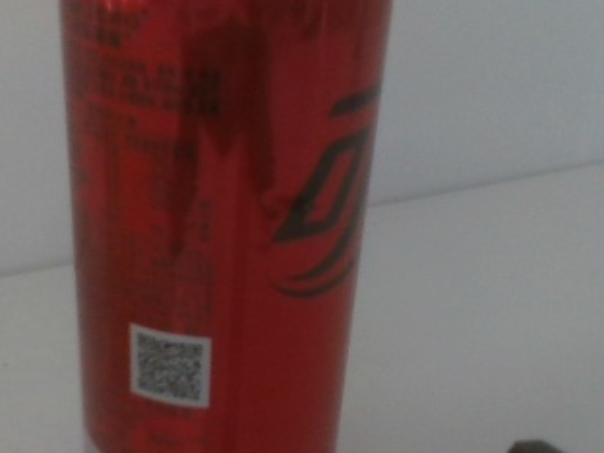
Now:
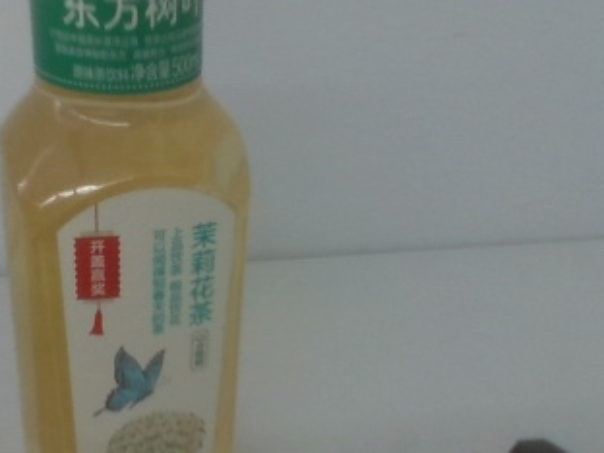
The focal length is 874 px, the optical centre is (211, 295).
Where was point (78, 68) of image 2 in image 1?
out of view
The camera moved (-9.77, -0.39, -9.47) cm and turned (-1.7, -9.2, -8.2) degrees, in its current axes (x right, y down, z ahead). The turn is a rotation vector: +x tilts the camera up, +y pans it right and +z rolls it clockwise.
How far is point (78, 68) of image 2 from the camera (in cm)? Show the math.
Match in image 1: out of view, so can't triangulate
Estimated depth ~ 19.8 cm
